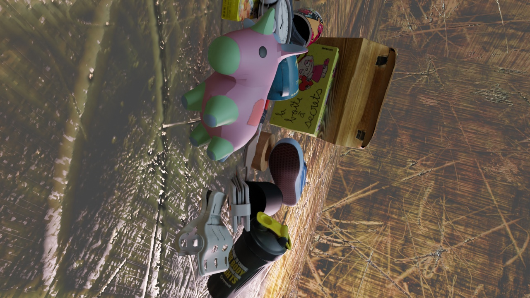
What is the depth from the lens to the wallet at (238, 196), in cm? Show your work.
Opposite edges: (237, 166), (235, 233)
Real size parallel to the image plane ≈ 12.8 cm
Size in pixels = √((237 - 235)² + (233 - 166)²) = 67 px
Focal length ≈ 380 px
Distance from the camera = focal length × real size / size in pixels = 380 × 12.8 / 67 = 72.6 cm
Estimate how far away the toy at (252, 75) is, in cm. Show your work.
Opposite edges: (274, 10), (191, 143)
Real size parallel to the image plane ≈ 23.3 cm
Size in pixels = √((274 - 191)² + (143 - 10)²) = 157 px
Distance from the camera = focal length × real size / size in pixels = 380 × 23.3 / 157 = 56.4 cm
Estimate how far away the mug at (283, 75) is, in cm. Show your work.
Opposite edges: (284, 58), (284, 100)
Real size parallel to the image plane ≈ 8.2 cm
Size in pixels = 100 - 58 = 42 px
Distance from the camera = focal length × real size / size in pixels = 380 × 8.2 / 42 = 74.2 cm
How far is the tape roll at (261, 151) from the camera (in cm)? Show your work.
Opposite edges: (269, 132), (257, 170)
Real size parallel to the image plane ≈ 9.4 cm
Size in pixels = √((269 - 257)² + (170 - 132)²) = 40 px
Distance from the camera = focal length × real size / size in pixels = 380 × 9.4 / 40 = 89.3 cm
